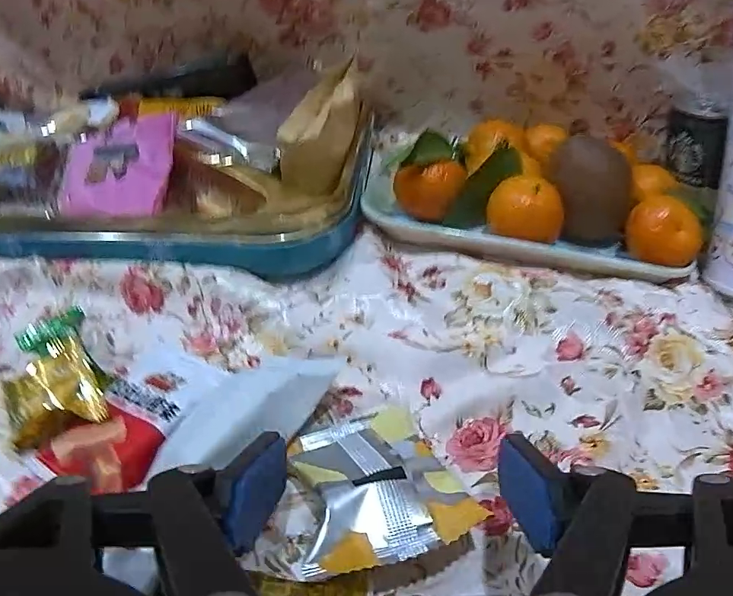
Q: What's the distance between point (408, 132) and point (240, 120)? Give it in inches. Leave out the unit.
A: 5.6
Q: How far does point (545, 287) sit from point (399, 496)? Give it in inches. Leave out the unit.
A: 5.4
Q: What is the distance between the camera and point (408, 132)? Give it in inches. Leave out the unit.
A: 16.3
Q: How far is it from point (258, 396) over to point (296, 545)? Give it in inches. Leave out the unit.
A: 2.0
Q: camera to point (545, 287) distance pls
Give it in inches. Leave out the unit.
A: 9.8
Q: How far does point (399, 496) lie from the point of view of this shot? Give it in inches. Leave out the unit.
A: 5.9
Q: Tell me the distance between the camera and point (296, 545). Give it in inches. Leave out the unit.
A: 6.4
